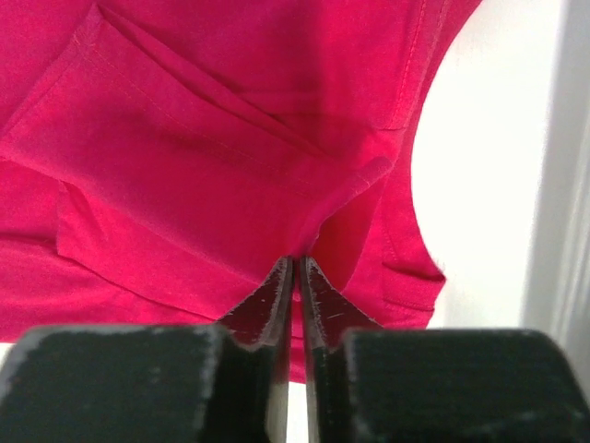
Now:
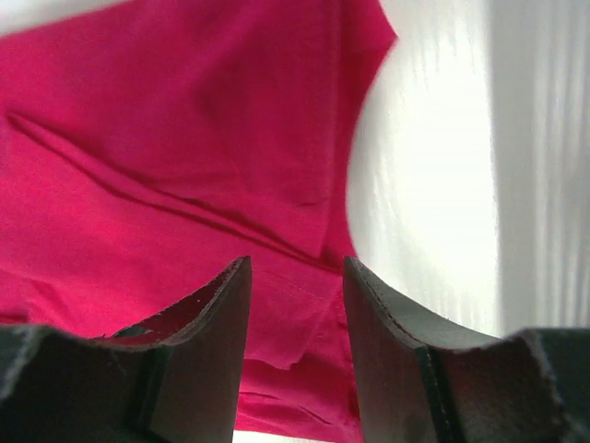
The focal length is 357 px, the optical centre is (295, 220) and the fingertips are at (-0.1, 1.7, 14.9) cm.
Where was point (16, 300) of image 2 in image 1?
[45, 218]
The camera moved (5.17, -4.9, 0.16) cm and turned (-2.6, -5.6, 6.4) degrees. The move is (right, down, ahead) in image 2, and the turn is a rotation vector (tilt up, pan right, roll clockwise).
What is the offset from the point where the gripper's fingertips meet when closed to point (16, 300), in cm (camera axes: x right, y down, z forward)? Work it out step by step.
Match in image 1: (45, 218)
Lens distortion: small
Corrected for the turn = (45, 218) rotated by (2.6, 5.6, -6.4) degrees = (94, 227)
Parallax in x = 94 - 16 = 78 px
Pixels from centre = 94 - 295 = -201 px
Depth = (focal length * move right - pixels from centre * move ahead) / parallax = (357 * 5.17 - (-201) * 0.16) / 78 = (1845.69 - (-32.16)) / 78 = 1877.85 / 78 = 24.1 cm
Right of the camera ~ -19.1 cm
Down from the camera ~ 5.6 cm
Offset = (right, down, depth) - fingertips = (-19.1, 5.6, 24.1) - (-0.1, 1.7, 14.9) = (-19.0, 3.9, 9.2) cm
Between the fingers? no
